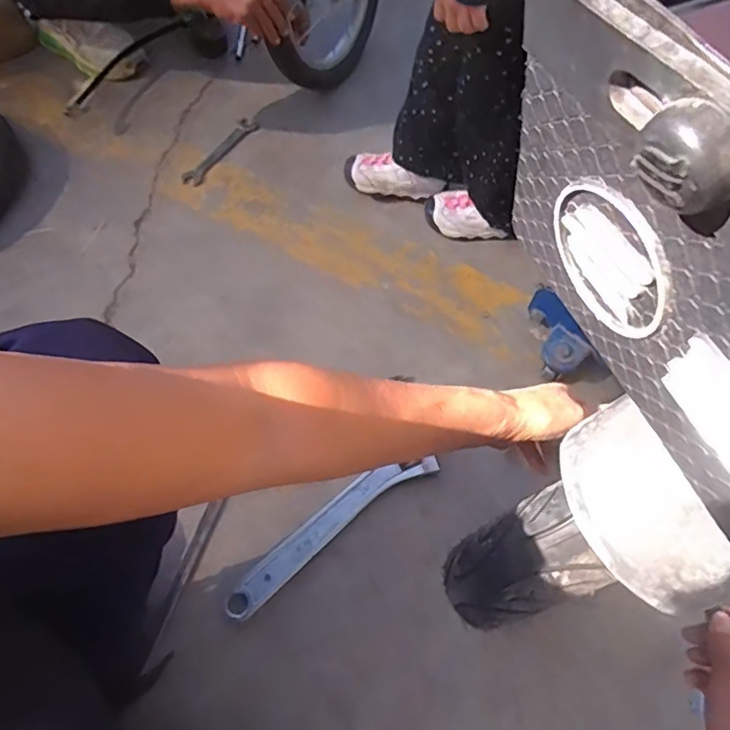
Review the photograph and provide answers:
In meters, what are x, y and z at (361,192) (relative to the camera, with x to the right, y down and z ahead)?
(-0.006, -0.291, 0.940)

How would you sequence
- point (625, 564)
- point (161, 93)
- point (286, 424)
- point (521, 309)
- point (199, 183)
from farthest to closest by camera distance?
point (161, 93) > point (199, 183) > point (521, 309) > point (286, 424) > point (625, 564)

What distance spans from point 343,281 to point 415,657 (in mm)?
511

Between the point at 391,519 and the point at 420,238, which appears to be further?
the point at 420,238

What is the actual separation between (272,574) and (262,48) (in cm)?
98.0

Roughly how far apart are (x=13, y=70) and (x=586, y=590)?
47.96 inches

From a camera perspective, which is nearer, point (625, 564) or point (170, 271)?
point (625, 564)

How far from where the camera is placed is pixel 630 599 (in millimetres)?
625

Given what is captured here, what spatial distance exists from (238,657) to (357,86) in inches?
38.36

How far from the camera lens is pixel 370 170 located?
89.8 cm

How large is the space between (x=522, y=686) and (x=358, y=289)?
0.547 meters

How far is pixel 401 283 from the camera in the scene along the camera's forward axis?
2.877 feet

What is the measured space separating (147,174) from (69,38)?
293 millimetres

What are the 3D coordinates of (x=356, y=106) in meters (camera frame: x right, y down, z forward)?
(-0.017, -0.510, 1.095)

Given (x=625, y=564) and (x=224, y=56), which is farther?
(x=224, y=56)

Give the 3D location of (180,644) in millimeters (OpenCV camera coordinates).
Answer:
(-202, 304, 642)

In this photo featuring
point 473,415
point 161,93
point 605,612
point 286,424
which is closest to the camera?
point 286,424

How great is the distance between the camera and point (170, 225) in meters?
0.919

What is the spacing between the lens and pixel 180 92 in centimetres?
105.4

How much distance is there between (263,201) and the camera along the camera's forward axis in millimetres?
947

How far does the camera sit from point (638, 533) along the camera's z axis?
0.313m

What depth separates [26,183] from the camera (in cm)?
93.3

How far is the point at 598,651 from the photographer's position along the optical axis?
62.4 centimetres
